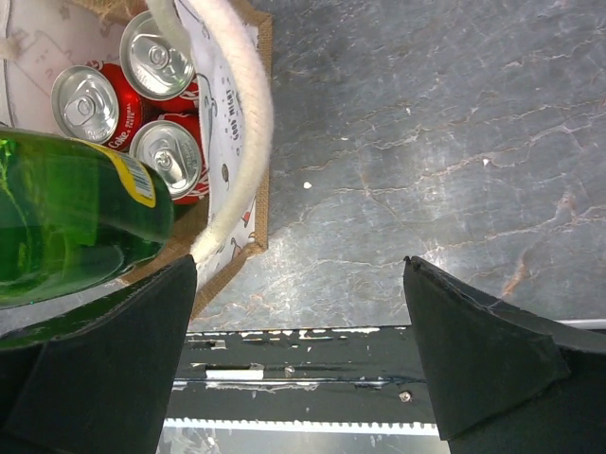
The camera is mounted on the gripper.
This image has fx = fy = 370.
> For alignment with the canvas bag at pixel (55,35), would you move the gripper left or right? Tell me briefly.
Left.
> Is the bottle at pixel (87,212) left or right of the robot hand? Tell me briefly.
Left, that's it.
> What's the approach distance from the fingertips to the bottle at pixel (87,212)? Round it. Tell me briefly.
Roughly 3 cm ahead of the tips.
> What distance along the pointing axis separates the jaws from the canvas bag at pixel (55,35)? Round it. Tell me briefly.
Roughly 19 cm.
